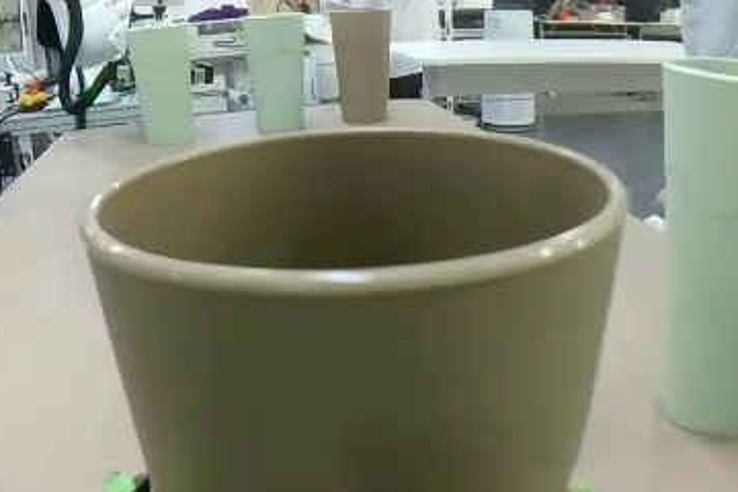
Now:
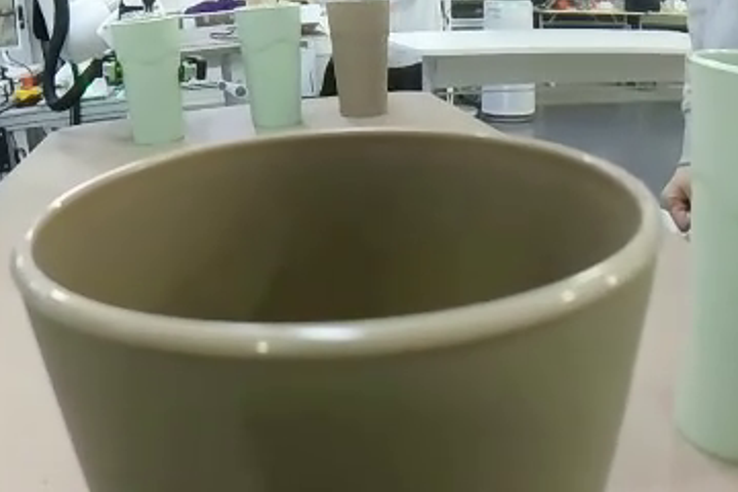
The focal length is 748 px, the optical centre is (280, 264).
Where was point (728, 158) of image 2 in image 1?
[698, 156]
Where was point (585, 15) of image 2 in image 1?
[585, 25]
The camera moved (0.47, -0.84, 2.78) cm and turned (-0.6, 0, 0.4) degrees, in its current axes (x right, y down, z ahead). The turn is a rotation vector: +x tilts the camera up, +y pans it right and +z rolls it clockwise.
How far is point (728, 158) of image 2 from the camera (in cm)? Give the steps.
In image 1: (698, 156)
Lens distortion: too large to triangulate
Depth by eye ≈ 21.7 cm
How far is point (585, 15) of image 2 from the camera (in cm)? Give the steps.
In image 1: (585, 25)
Lens distortion: too large to triangulate
Depth by eye ≈ 471.3 cm
